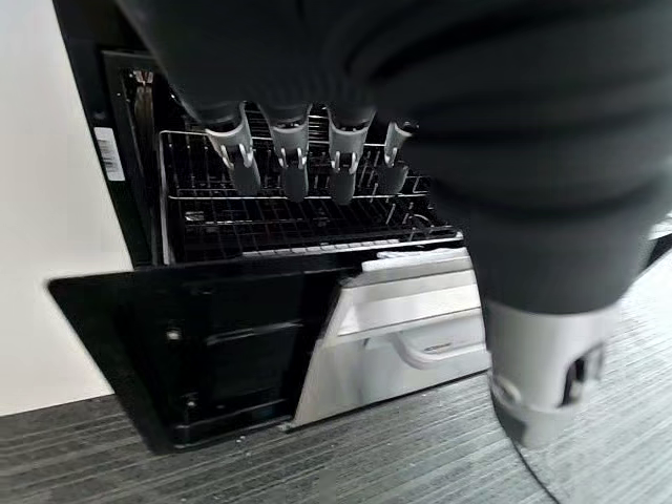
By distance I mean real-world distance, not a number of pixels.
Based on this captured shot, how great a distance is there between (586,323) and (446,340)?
222 mm

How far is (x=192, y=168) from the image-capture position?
16.28 inches

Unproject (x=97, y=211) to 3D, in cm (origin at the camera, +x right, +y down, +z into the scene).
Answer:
(-29.4, -7.0, 38.7)

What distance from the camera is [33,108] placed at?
29.6 centimetres

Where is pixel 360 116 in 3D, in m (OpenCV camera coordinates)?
(0.006, -0.056, 0.120)

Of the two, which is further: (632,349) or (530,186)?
(632,349)

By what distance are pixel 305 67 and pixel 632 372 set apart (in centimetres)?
138.4

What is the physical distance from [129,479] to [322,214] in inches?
22.82

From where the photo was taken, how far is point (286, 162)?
157 mm

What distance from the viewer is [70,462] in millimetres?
574

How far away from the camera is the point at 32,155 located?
324 millimetres

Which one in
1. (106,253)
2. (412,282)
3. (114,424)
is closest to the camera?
(412,282)

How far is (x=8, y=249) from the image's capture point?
0.383 meters

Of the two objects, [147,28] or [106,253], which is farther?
[106,253]

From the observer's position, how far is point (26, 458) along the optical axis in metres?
0.562

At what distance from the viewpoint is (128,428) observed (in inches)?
24.78

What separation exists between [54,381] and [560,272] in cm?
80.4

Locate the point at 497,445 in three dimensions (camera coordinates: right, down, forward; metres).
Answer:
(0.357, 0.412, 0.774)

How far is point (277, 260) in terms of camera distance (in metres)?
0.180

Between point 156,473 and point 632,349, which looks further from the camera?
point 632,349

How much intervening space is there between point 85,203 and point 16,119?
101mm

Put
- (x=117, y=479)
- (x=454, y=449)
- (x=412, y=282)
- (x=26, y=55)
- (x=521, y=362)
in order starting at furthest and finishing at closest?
(x=454, y=449) > (x=117, y=479) > (x=26, y=55) > (x=412, y=282) > (x=521, y=362)

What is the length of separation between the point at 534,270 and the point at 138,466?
0.761m
